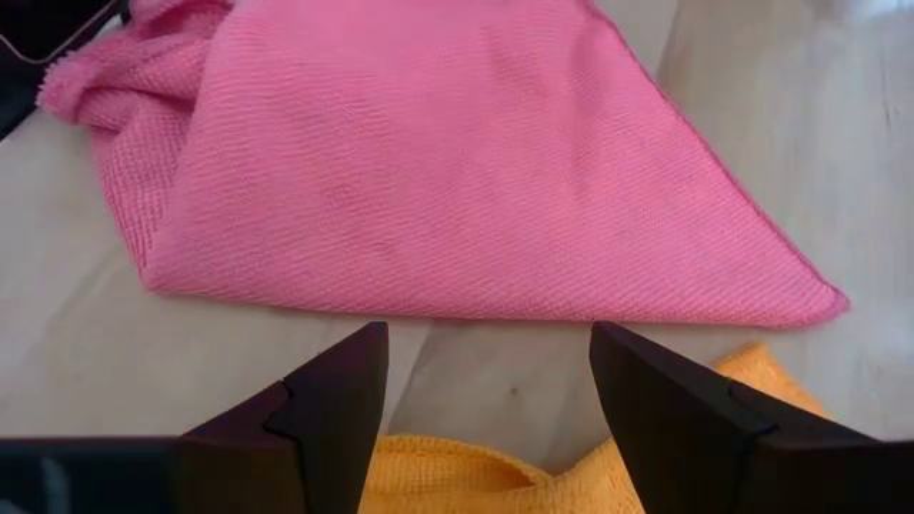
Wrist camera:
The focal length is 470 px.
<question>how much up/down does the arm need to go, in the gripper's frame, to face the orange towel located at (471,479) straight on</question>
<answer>You need 1.6 in down.</answer>
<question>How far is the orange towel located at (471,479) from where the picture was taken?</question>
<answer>4.8 in, roughly.</answer>
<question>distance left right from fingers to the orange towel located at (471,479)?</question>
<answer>That's 0.2 in left.</answer>
